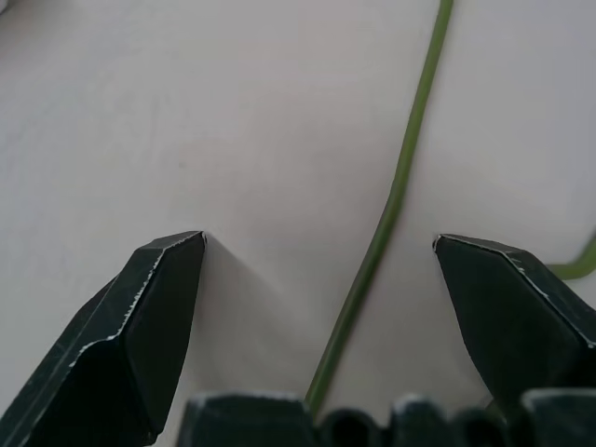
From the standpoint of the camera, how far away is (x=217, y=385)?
92 mm

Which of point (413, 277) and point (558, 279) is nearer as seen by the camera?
point (558, 279)

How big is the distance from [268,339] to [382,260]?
0.121 feet

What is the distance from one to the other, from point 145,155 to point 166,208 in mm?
19

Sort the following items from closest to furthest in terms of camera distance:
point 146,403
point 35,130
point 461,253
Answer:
point 146,403 < point 461,253 < point 35,130

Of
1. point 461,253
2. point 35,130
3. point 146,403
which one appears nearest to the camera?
point 146,403

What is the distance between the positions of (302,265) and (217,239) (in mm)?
25

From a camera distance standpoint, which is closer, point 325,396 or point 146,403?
point 146,403

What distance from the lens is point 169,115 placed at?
11.9 cm

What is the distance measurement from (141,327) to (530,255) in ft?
0.240

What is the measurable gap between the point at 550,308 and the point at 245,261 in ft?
0.229

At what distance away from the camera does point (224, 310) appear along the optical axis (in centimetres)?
9.8

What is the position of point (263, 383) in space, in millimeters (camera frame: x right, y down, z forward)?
(-8, 42, 92)

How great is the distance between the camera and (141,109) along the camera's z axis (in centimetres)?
12.0

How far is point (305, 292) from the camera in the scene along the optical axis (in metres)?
0.099

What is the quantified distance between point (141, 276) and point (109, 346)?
0.014 m

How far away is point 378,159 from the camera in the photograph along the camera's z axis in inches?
4.29

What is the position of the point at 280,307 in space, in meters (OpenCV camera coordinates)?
(-0.003, 0.024, 0.098)

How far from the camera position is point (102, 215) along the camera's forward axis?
0.109 m

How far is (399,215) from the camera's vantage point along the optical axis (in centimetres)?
10.3

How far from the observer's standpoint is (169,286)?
7.2 cm

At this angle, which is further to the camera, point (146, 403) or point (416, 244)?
point (416, 244)

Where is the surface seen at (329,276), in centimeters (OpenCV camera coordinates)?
(1.0, 1.6, 9.9)
